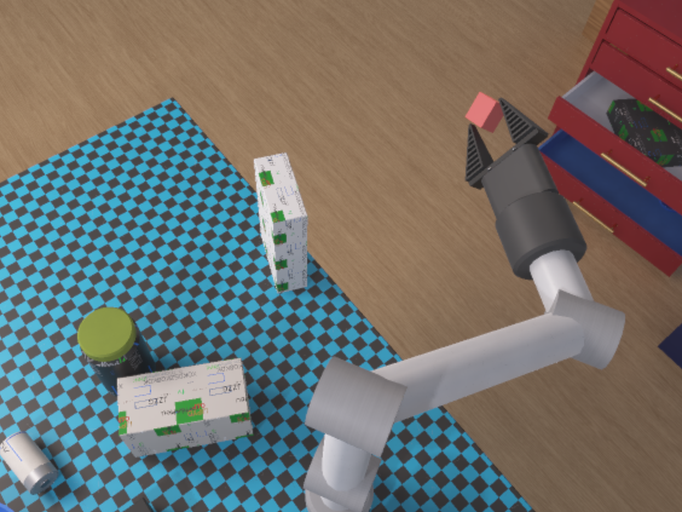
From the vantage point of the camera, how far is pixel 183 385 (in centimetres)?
73.4

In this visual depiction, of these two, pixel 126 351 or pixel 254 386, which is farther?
pixel 254 386

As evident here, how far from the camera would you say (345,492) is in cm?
64.6

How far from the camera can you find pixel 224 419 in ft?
2.379

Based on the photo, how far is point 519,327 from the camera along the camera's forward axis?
22.97 inches

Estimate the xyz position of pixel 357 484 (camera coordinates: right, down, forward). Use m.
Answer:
(0.015, 0.208, 0.639)

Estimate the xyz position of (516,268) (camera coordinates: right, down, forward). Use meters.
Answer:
(0.165, 0.011, 0.657)

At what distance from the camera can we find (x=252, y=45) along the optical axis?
2.432 meters

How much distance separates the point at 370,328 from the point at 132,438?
307 millimetres

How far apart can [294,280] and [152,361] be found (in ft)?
0.634

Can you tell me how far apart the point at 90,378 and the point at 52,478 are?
119mm

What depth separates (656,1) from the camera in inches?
70.78

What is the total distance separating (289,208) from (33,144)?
1.695 m

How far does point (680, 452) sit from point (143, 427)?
4.971ft

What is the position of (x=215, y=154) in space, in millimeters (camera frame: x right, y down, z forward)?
(-179, -145, 996)

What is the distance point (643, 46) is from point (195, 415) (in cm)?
160.1

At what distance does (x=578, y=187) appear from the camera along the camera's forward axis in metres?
2.056

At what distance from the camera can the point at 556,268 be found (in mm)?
634

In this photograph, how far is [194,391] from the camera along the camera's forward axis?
73.1cm
